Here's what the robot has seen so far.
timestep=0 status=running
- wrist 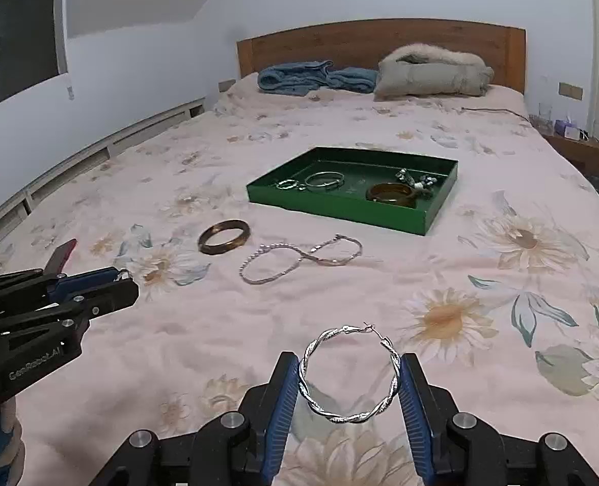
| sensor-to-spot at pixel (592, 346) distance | 171 mm |
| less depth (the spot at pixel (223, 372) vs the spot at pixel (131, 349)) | the spot at pixel (223, 372) |
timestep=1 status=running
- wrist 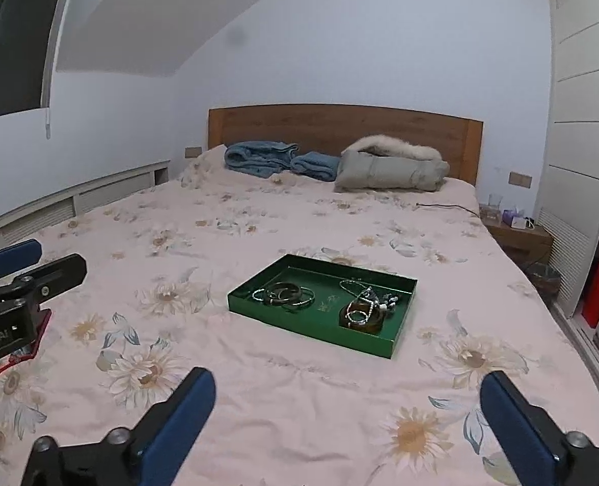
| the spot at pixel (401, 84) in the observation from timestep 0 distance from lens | 1246 mm |
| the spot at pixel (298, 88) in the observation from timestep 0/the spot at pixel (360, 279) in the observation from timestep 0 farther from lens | the spot at pixel (298, 88) in the observation from timestep 0 |
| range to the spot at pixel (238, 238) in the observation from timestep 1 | 901 mm |
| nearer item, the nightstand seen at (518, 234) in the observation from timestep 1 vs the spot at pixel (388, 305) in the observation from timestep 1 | the spot at pixel (388, 305) in the observation from timestep 1 |
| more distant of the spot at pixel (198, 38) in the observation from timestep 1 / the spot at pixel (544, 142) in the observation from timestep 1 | the spot at pixel (198, 38) in the observation from timestep 1 |
